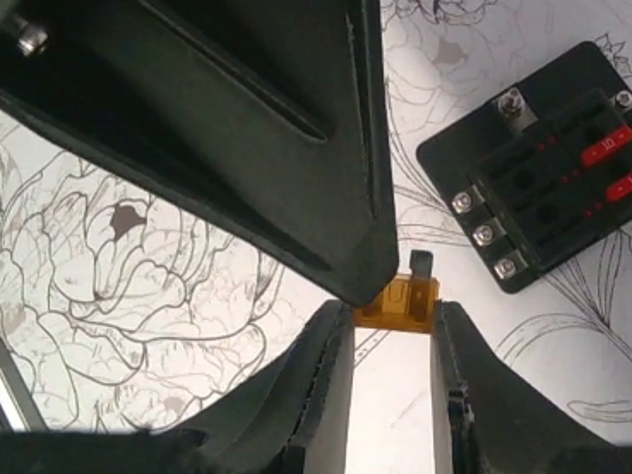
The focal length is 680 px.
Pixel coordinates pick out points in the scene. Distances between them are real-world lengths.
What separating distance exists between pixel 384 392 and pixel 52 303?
0.148 metres

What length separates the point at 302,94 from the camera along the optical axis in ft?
0.380

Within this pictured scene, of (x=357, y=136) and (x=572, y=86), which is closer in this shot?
(x=357, y=136)

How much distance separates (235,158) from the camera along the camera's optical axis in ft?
0.390

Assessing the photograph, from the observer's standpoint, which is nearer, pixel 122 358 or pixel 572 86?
pixel 572 86

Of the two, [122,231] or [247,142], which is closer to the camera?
[247,142]

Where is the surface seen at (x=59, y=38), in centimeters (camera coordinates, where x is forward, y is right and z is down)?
(10.7, -3.9, -3.0)

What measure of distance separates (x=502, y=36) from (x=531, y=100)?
32mm

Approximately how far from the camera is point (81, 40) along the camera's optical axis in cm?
10.8

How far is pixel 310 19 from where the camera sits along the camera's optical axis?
11.1 cm

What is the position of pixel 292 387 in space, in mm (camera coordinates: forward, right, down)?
(95, -3, 21)

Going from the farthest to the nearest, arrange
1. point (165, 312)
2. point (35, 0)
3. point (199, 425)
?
point (165, 312), point (35, 0), point (199, 425)

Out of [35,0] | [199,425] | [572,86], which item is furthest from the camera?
[572,86]

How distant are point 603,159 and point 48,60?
19.0 centimetres

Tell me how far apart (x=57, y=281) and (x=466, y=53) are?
0.200m

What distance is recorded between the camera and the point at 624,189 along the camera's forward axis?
0.224 metres

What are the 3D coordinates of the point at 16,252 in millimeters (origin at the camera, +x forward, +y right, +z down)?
(311, -130, 7)

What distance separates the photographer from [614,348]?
243 millimetres

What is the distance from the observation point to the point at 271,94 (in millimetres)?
114

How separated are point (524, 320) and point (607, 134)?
7.7 cm

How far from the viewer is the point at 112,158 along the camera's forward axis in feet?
0.356

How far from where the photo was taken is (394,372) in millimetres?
262
